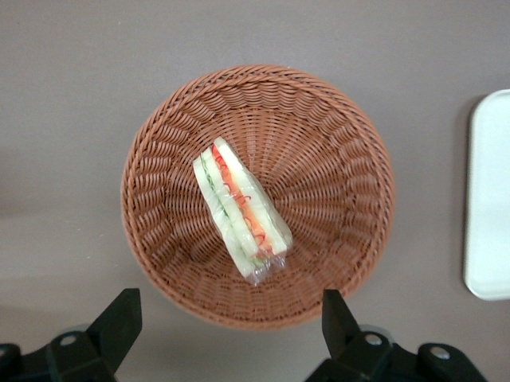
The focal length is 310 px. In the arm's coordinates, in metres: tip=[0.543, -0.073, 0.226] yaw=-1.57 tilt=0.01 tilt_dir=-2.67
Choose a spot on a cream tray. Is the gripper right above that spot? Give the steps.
Cream tray: at (490, 207)
Spot straight below the gripper: (242, 232)
Offset right in the picture: about 0.310 m
Offset up in the picture: about -0.006 m, ignoring height (the point only appears above the landing spot because of the viewpoint)
Picture right, in the arm's axes = (cos(yaw), sin(yaw)) = (cos(-1.57), sin(-1.57)) = (0.001, -1.000)
Picture up, in the arm's axes = (-sin(yaw), cos(yaw)) = (1.000, 0.001)
Move = offset right * picture right + offset up * picture up = 0.310 * (0.001, -1.000) + (-0.006) * (1.000, 0.001) = (-0.006, -0.310) m
Goal = tip + move = (0.543, -0.073) + (-0.006, -0.310) = (0.537, -0.383) m
Length of the move = sqrt((-0.006)^2 + (-0.310)^2) = 0.310 m
Lined up (within 0.02 m)? 0.310 >= 0.02, so no
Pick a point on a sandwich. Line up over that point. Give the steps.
Sandwich: at (239, 208)
Spot straight below the gripper: (242, 232)
Offset right in the picture: about -0.003 m
Offset up in the picture: about 0.017 m
Picture right, in the arm's axes = (cos(yaw), sin(yaw)) = (cos(-1.57), sin(-1.57)) = (0.001, -1.000)
Picture up, in the arm's axes = (-sin(yaw), cos(yaw)) = (1.000, 0.001)
Move = offset right * picture right + offset up * picture up = -0.003 * (0.001, -1.000) + 0.017 * (1.000, 0.001) = (0.017, 0.003) m
Goal = tip + move = (0.543, -0.073) + (0.017, 0.003) = (0.560, -0.070) m
Length of the move = sqrt(0.017^2 + 0.003^2) = 0.017 m
Lined up before moving (within 0.02 m)? 0.017 < 0.02, so yes
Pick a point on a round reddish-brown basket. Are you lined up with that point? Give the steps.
Round reddish-brown basket: at (335, 143)
Spot straight below the gripper: (242, 232)
Offset right in the picture: about 0.105 m
Offset up in the picture: about 0.076 m
Picture right, in the arm's axes = (cos(yaw), sin(yaw)) = (cos(-1.57), sin(-1.57)) = (0.001, -1.000)
Picture up, in the arm's axes = (-sin(yaw), cos(yaw)) = (1.000, 0.001)
Move = offset right * picture right + offset up * picture up = 0.105 * (0.001, -1.000) + 0.076 * (1.000, 0.001) = (0.076, -0.105) m
Goal = tip + move = (0.543, -0.073) + (0.076, -0.105) = (0.619, -0.178) m
Length of the move = sqrt(0.076^2 + (-0.105)^2) = 0.130 m
Lined up (within 0.02 m)? 0.130 >= 0.02, so no
